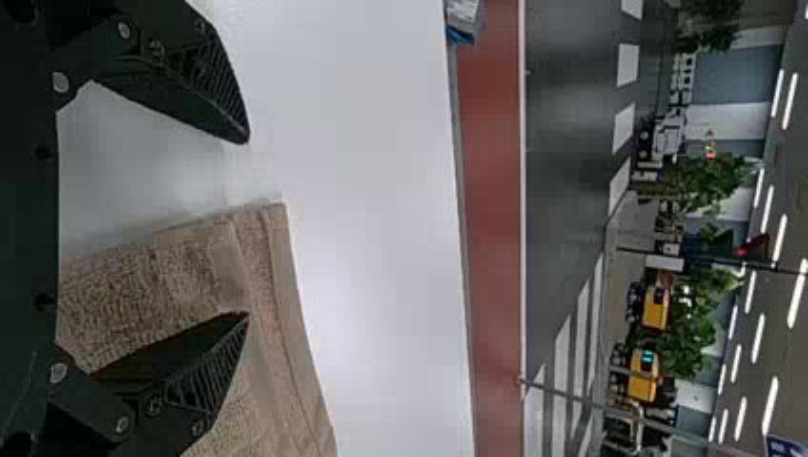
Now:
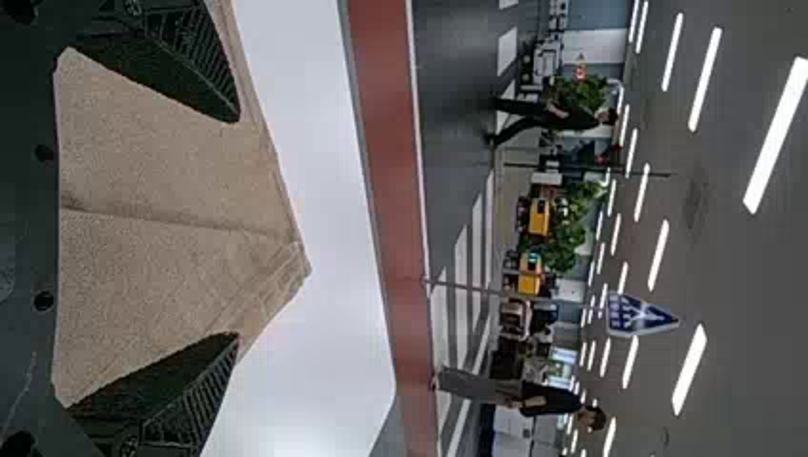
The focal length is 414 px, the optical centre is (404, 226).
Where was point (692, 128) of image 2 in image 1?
out of view
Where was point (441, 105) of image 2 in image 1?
[550, 187]
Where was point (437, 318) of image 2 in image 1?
[530, 422]
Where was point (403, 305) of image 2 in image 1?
[492, 406]
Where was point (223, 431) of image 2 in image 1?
out of view
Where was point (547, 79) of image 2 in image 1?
[669, 156]
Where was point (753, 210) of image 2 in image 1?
out of view
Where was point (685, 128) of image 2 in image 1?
out of view
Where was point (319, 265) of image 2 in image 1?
out of view
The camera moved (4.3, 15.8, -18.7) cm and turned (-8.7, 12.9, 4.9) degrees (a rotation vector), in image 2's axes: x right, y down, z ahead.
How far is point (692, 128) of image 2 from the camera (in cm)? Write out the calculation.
In image 1: out of view, so can't triangulate
Estimated depth: about 545.7 cm
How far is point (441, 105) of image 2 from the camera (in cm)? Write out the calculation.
In image 1: (550, 187)
Lens distortion: small
With the camera's turn undone = (550, 187) rotated by (8.7, -12.9, -4.9) degrees = (447, 117)
Parallax in y = 117 - 105 = 12 px
Pixels from centre = 117 - 226 = -109 px
Depth = (focal length * move down - pixels from centre * move ahead) / parallax = (414 * 15.8 - (-109) * (-18.7)) / 12 = (6541.2 - 2038.3) / 12 = 4502.9 / 12 = 375.2 cm
